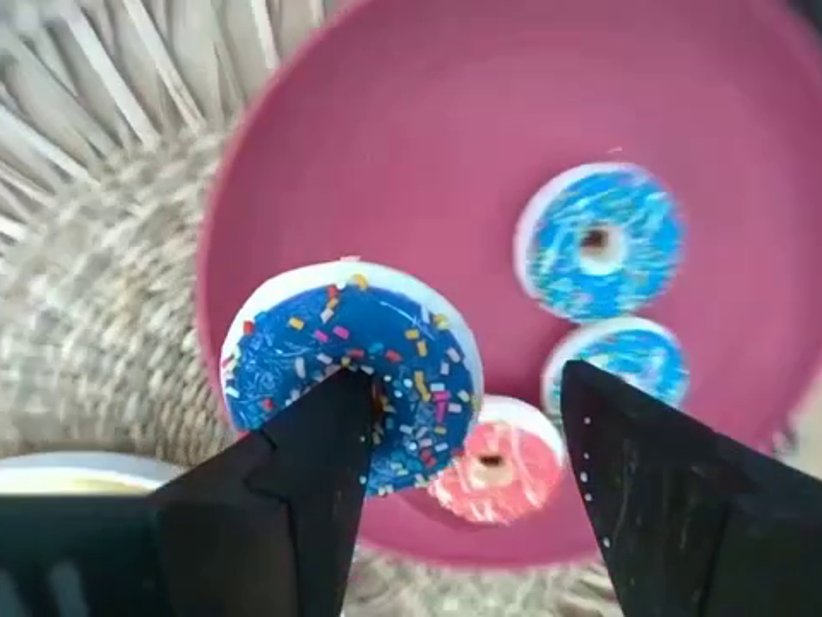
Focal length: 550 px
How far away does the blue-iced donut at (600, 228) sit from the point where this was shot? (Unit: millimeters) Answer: About 162 millimeters.
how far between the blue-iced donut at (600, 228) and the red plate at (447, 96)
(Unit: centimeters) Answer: I'd say 5.8 centimeters.
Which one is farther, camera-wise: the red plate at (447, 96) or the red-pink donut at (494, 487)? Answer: I think the red-pink donut.
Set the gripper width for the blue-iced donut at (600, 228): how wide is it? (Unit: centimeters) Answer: My estimate is 4.8 centimeters.
